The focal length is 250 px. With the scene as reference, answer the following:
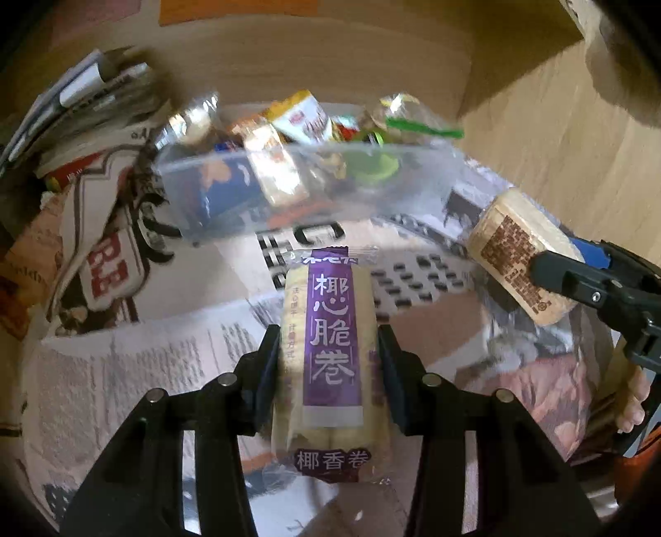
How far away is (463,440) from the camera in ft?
0.156

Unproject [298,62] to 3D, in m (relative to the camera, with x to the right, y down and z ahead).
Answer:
(-0.043, -0.278, 0.262)

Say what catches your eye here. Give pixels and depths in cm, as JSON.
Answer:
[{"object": "purple-labelled wafer roll packet", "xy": [331, 351], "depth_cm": 9.4}, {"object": "blue packet", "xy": [225, 186], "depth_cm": 15.6}, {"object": "crispy block", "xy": [521, 256], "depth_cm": 10.4}]

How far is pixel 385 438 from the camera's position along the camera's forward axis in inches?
2.97

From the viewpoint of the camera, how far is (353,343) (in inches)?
3.87

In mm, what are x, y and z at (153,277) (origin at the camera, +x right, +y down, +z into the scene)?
(-130, 8, 155)

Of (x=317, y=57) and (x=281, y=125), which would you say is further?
(x=317, y=57)

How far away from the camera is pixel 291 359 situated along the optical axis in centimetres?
9.2

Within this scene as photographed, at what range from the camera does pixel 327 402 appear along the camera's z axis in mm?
80

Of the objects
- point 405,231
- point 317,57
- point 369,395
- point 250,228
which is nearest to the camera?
point 369,395

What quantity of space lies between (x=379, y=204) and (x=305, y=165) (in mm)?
84

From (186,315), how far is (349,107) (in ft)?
0.991

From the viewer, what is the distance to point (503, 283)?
0.117 m

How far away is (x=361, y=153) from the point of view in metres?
0.170

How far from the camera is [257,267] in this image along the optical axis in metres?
0.175

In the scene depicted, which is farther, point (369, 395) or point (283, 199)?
point (283, 199)

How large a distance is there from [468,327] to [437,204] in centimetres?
13.9

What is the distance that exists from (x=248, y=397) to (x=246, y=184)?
0.137 metres
